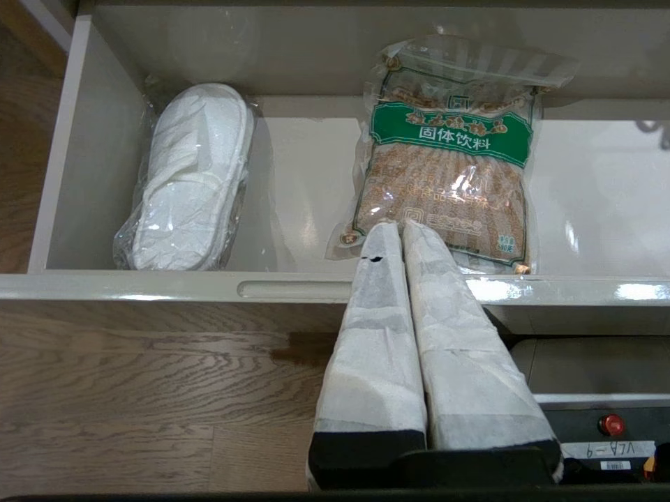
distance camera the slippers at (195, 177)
19.3 inches.
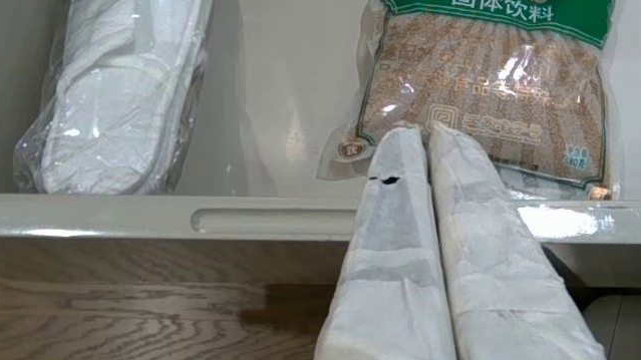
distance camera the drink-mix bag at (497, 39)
20.0 inches.
